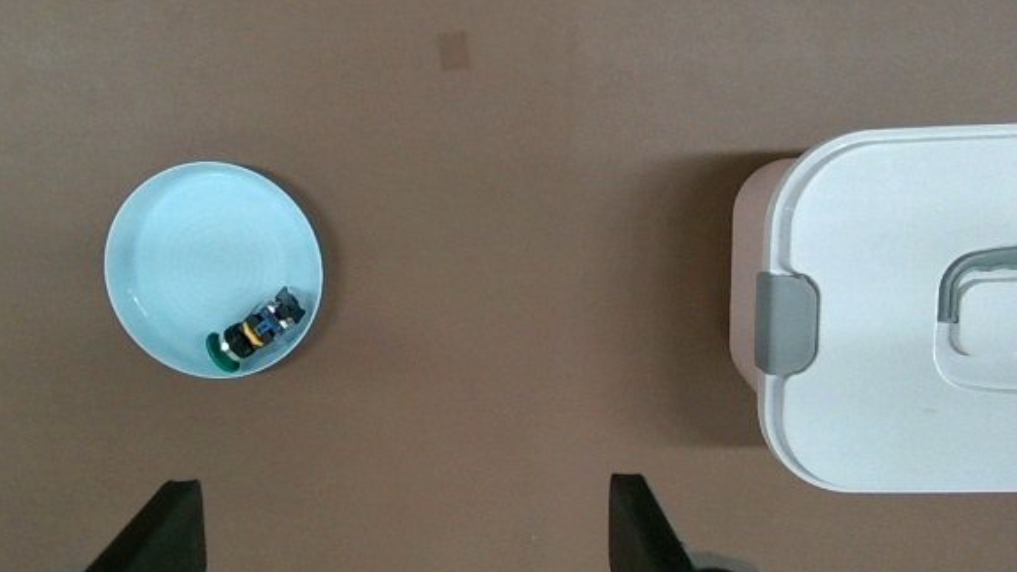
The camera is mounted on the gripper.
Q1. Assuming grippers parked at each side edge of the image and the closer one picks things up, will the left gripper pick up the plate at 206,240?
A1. Yes.

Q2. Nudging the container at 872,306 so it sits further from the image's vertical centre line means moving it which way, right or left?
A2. Right.

